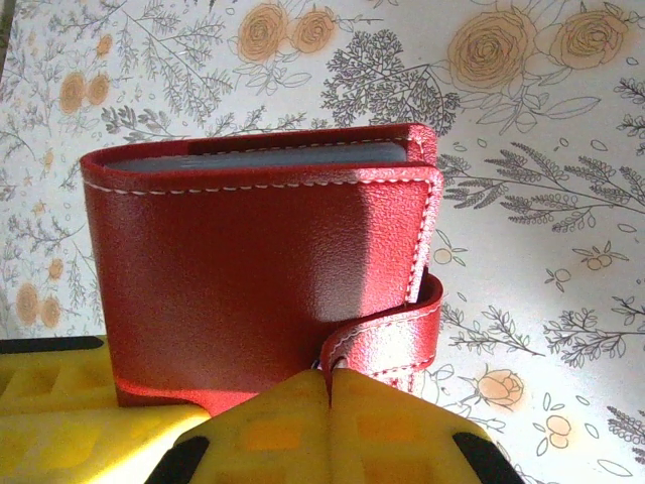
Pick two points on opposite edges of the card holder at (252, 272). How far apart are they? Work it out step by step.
Actual size ≈ 7.0 cm
Edge pixels: (99, 285), (428, 259)
Size in the image = √((428 − 99)² + (285 − 259)²) = 330 px
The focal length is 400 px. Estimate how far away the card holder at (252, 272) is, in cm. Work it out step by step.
Distance = focal length × actual size / size in the image = 400 × 7.0 / 330 = 8.5 cm
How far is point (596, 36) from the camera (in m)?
0.171
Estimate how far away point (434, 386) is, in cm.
19.2
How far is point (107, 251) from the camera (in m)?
0.076
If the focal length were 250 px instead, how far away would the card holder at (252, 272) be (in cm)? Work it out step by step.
Distance = focal length × actual size / size in the image = 250 × 7.0 / 330 = 5.3 cm
